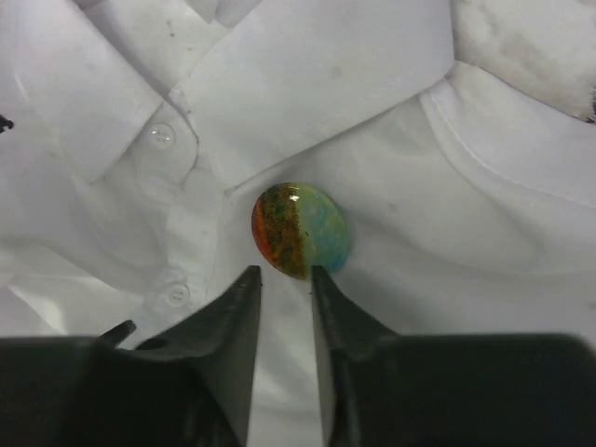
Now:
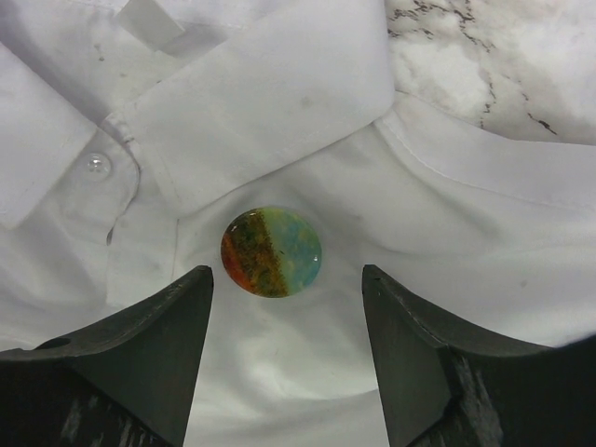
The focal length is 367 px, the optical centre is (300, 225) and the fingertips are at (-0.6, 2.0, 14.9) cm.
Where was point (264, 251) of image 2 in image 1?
[290, 228]
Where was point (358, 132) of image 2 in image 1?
[399, 108]
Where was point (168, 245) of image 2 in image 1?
[214, 214]
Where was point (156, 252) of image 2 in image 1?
[205, 220]
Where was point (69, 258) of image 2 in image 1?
[142, 218]
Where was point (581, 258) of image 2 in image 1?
out of view
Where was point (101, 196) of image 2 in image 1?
[165, 164]
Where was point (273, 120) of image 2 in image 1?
[308, 92]
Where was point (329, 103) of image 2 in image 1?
[362, 73]
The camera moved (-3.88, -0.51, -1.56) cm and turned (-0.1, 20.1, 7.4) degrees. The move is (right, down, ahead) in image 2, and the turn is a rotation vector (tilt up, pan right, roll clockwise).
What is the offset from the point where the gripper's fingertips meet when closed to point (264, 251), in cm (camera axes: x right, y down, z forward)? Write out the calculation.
In image 1: (290, 228)
Lens distortion: small
Corrected for the turn = (290, 228) rotated by (0.1, -20.1, -7.4) degrees = (155, 238)
Shift in x = 155 − 264 = -109 px
Pixels from centre = 155 − 300 = -145 px
Depth = (focal length × move right − pixels from centre × move ahead) / shift = (367 × (-3.88) − (-145) × (-1.56)) / (-109) = (-1423.96 − 226.2) / (-109) = -1650.16 / (-109) = 15.1 cm
Right of the camera = (x − centre x) × depth / focal length = (264 − 300) × 15.1 / 367 = -1.5 cm
Down from the camera = (y − centre y) × depth / focal length = (251 − 225) × 15.1 / 367 = 1.1 cm
From the fingertips = (right, down, depth) − fingertips = (-1.5, 1.1, 15.1) − (-0.6, 2.0, 14.9) = (-0.9, -0.9, 0.2) cm
Between the fingers? maybe
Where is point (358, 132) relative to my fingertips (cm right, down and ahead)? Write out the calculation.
In image 1: (399, 108)
Lens distortion: small
Corrected for the turn = (399, 108) rotated by (0.1, -20.1, -7.4) degrees = (253, 107)
Shift in x = 253 − 358 = -105 px
Pixels from centre = 253 − 300 = -47 px
Depth = (focal length × move right − pixels from centre × move ahead) / shift = (367 × (-3.88) − (-47) × (-1.56)) / (-105) = (-1423.96 − 73.32) / (-105) = -1497.28 / (-105) = 14.3 cm
Right of the camera = (x − centre x) × depth / focal length = (358 − 300) × 14.3 / 367 = 2.3 cm
Down from the camera = (y − centre y) × depth / focal length = (132 − 225) × 14.3 / 367 = -3.6 cm
From the fingertips = (right, down, depth) − fingertips = (2.3, -3.6, 14.3) − (-0.6, 2.0, 14.9) = (2.9, -5.6, -0.6) cm
Between the fingers? no
